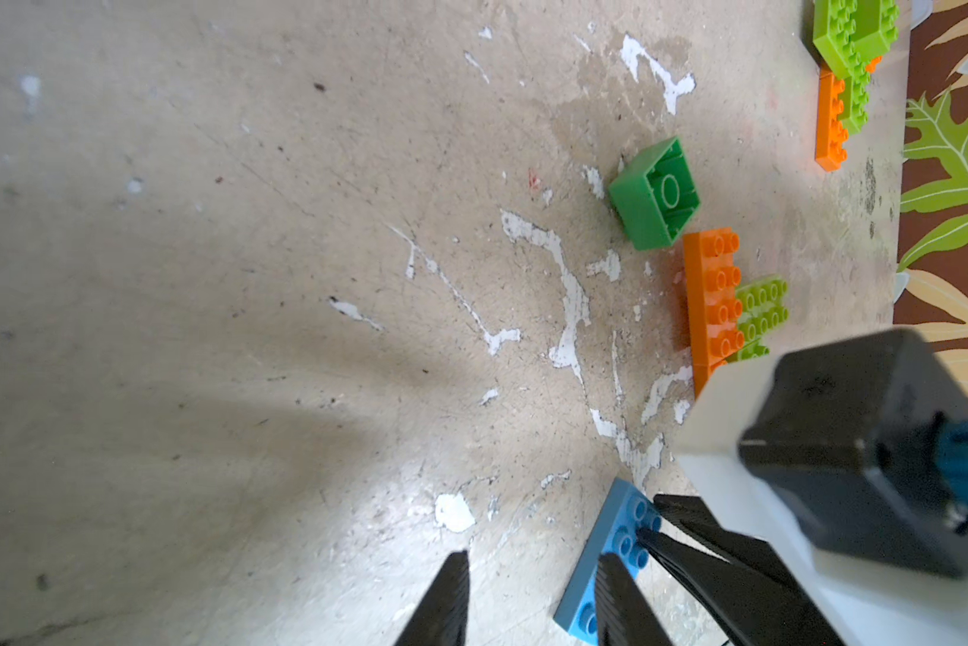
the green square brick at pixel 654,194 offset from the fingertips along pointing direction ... 11.8cm
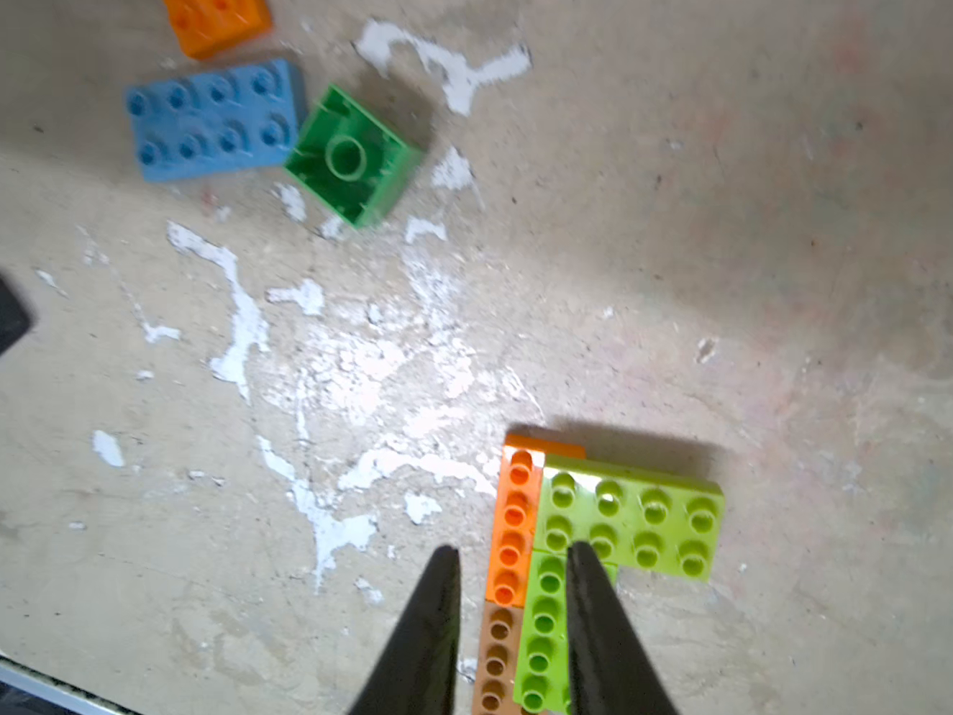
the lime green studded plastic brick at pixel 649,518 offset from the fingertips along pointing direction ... 5.8cm
